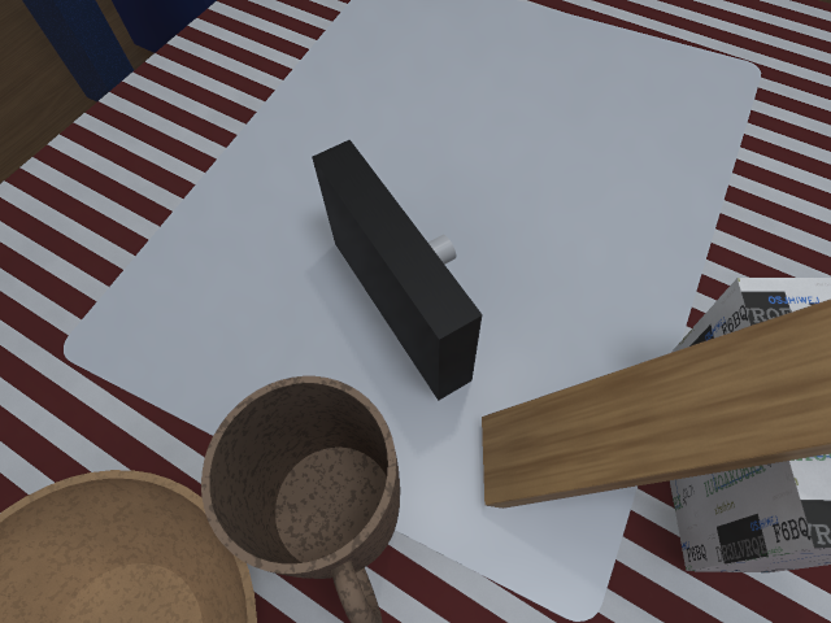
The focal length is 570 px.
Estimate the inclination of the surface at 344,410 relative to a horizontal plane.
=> Around 89°
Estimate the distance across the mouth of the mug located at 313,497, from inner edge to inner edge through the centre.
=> Around 8cm
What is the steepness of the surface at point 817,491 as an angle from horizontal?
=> Around 0°
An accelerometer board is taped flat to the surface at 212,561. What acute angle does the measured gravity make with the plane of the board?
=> Around 42°
